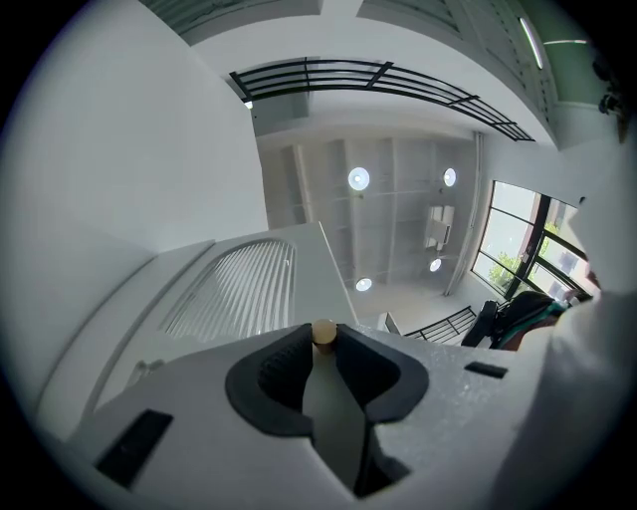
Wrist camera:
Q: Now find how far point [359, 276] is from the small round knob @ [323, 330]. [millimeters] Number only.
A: 5194
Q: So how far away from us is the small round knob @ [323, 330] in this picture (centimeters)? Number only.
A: 10
